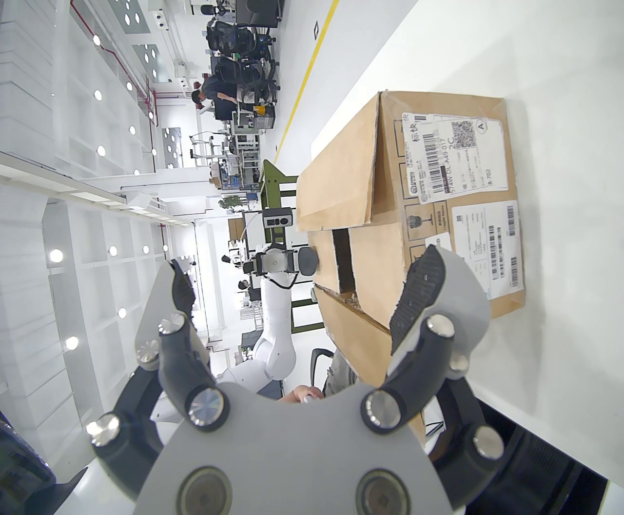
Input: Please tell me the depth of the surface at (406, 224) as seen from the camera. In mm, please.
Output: 215
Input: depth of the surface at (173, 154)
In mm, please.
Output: 6170
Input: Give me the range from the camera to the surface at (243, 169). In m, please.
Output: 5.745
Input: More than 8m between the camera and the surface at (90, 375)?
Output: no
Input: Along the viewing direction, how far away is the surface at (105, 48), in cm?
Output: 455.1
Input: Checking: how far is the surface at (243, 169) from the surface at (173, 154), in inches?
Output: 84.3
